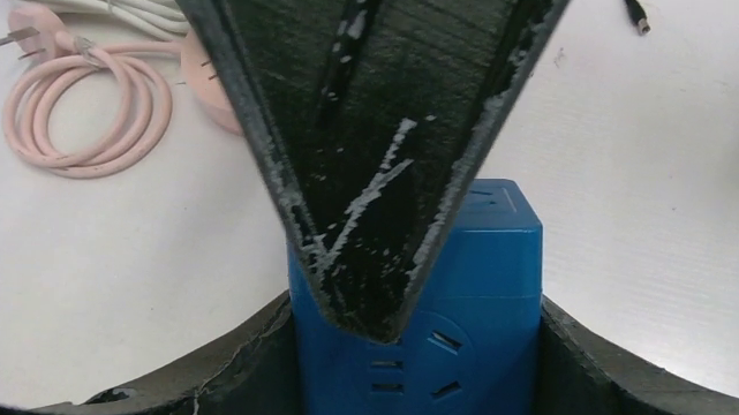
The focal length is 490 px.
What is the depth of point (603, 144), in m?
0.337
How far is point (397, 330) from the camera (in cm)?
9.1
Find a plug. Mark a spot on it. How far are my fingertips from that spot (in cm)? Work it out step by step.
Where the fingertips would meet: pixel (422, 288), depth ≈ 14.9 cm
Plug: pixel (36, 28), depth ≈ 33.3 cm
Forward = object depth - fingertip depth = 33.3 - 14.9 = 18.4 cm
Right of the fingertips ≈ -27.3 cm
Down from the fingertips ≈ -15.7 cm
Straight-line distance = √(forward² + right² + down²) = √(18.4² + (-27.3)² + (-15.7)²) = 36.5 cm
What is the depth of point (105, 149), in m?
0.319
